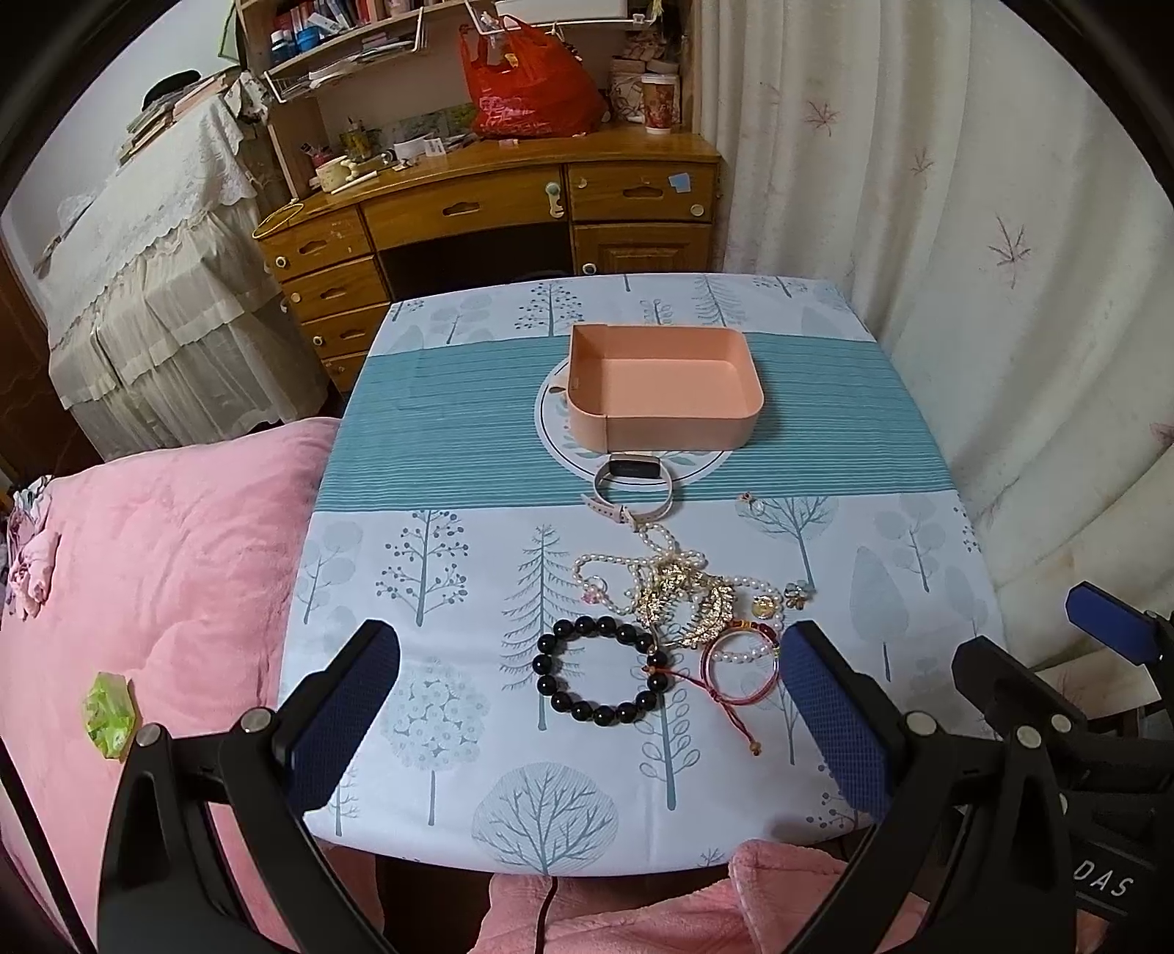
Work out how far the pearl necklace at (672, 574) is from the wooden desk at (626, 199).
Roughly 35.0 in
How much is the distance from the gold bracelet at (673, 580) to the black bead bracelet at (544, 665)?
Roughly 4.5 in
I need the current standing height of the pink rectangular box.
Roughly 1.9 in
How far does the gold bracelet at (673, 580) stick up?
Roughly 1.0 in
